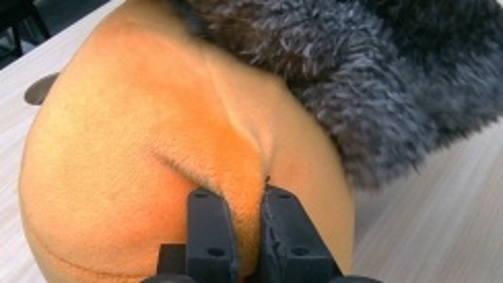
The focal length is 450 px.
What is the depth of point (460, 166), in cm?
24.5
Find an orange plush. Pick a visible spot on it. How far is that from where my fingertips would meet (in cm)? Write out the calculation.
Where the fingertips would meet: at (240, 226), depth ≈ 11.2 cm
Orange plush: at (168, 120), depth ≈ 10.7 cm
Ahead = object depth − fingertip depth = 10.7 − 11.2 = -0.5 cm
Right of the fingertips ≈ -1.8 cm
Down from the fingertips ≈ -2.5 cm
Straight-line distance = √(ahead² + right² + down²) = √((-0.5)² + (-1.8)² + (-2.5)²) = 3.1 cm
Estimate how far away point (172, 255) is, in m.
0.092
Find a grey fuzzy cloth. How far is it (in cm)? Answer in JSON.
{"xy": [407, 60], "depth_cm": 13.9}
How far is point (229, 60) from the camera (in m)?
0.131
